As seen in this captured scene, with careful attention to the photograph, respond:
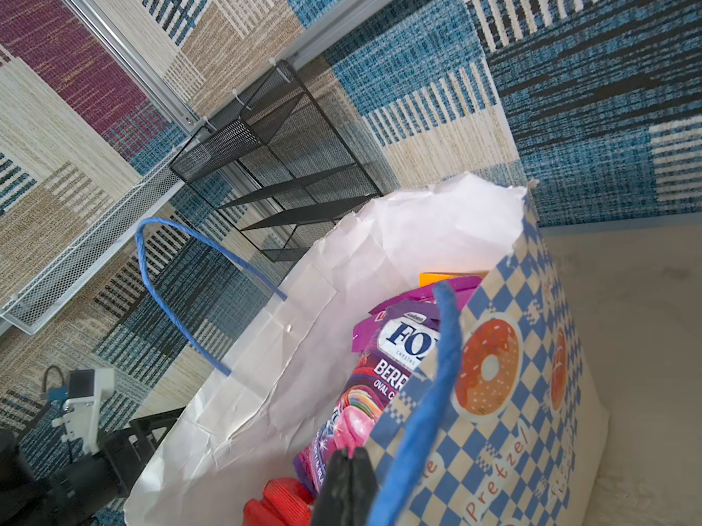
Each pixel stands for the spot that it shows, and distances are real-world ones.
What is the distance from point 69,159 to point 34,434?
0.486 m

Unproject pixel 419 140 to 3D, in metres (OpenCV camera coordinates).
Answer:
(0.111, -0.186, 0.569)

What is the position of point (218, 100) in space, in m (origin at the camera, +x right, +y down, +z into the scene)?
(-0.274, -0.312, 0.718)

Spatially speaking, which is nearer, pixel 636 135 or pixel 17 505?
pixel 17 505

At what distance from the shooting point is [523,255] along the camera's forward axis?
17.7 centimetres

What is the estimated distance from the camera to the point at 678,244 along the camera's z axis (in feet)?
1.322

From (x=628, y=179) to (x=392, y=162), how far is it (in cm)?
34.0

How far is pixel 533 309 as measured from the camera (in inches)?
7.20

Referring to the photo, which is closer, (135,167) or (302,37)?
(302,37)

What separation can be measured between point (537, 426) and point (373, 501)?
16.5 cm

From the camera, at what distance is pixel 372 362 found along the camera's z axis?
0.261 meters

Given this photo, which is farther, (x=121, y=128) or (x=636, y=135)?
(x=121, y=128)

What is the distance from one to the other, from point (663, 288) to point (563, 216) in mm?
181

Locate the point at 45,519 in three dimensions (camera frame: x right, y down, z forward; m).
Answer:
(-0.289, 0.228, 0.315)

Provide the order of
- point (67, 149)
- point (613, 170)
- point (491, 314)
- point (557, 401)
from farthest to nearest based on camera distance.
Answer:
1. point (67, 149)
2. point (613, 170)
3. point (557, 401)
4. point (491, 314)

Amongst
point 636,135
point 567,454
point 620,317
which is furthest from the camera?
point 636,135

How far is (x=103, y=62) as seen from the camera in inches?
28.01

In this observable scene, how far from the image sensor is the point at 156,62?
0.721m

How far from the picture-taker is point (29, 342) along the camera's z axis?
24.28 inches

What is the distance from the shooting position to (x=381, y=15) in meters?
0.455

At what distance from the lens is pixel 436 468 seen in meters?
0.147

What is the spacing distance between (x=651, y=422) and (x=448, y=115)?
1.359 ft

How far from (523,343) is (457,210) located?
11.1 cm
